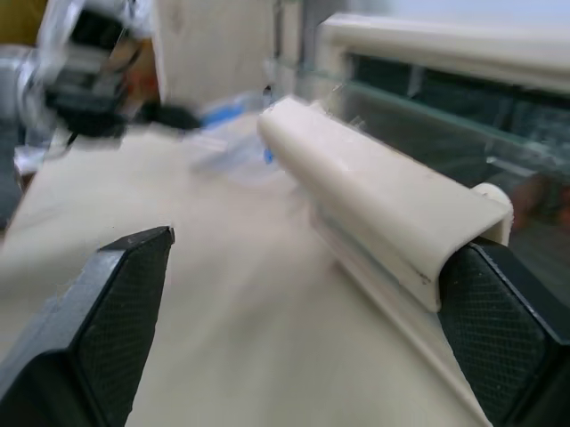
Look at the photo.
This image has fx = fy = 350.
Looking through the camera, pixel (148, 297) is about 0.080 metres away.
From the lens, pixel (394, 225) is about 0.090 metres away.
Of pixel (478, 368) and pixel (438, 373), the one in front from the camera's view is pixel (478, 368).
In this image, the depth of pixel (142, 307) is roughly 0.076 metres.
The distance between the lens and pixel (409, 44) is 0.187 metres.
